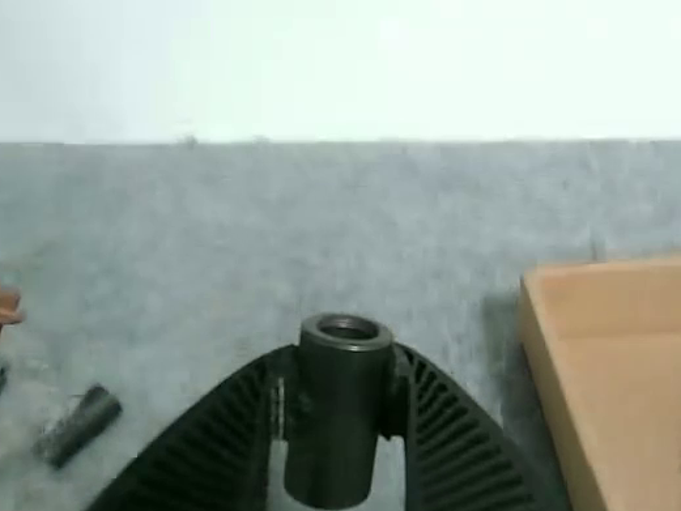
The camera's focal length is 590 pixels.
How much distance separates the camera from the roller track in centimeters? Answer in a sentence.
There isn't a roller track in this view.

camera to the brown cardboard box distance pls
Give it in centimeters. Tell me briefly.
Around 25.2 centimetres.

Estimate the camera's range to the point at column 73, row 493. Give it in centimeters. Tell me briefly.
Somewhere near 23.3 centimetres.

For this image, is the camera closer to the point at column 260, row 0 or not, when compared with the point at column 586, row 369? Return a boolean.
false

